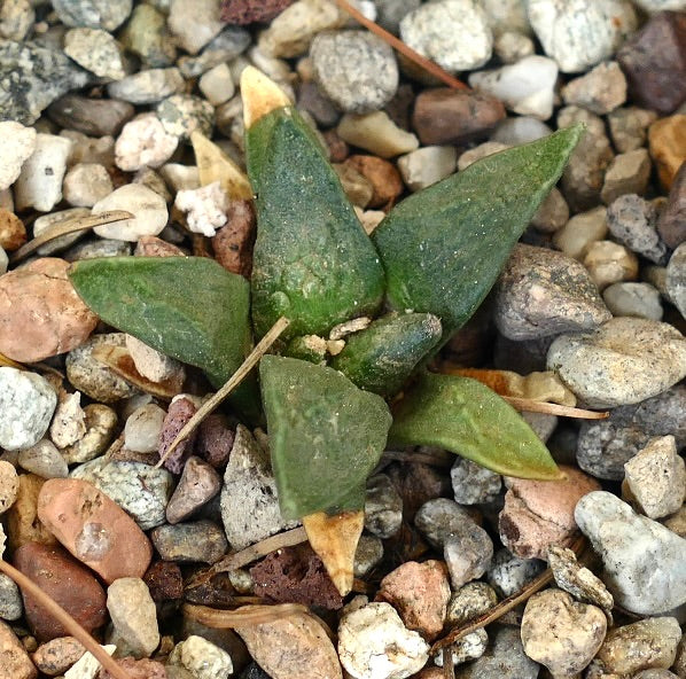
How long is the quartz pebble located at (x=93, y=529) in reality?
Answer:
1.4 centimetres
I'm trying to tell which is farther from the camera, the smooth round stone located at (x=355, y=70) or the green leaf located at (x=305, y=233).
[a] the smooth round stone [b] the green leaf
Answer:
a
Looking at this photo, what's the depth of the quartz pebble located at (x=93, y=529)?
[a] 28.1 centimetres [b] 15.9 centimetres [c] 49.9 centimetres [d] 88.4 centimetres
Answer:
b
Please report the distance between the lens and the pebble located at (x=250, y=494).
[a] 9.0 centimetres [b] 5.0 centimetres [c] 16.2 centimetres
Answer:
c
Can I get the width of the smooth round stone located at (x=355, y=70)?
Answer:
1.0 centimetres
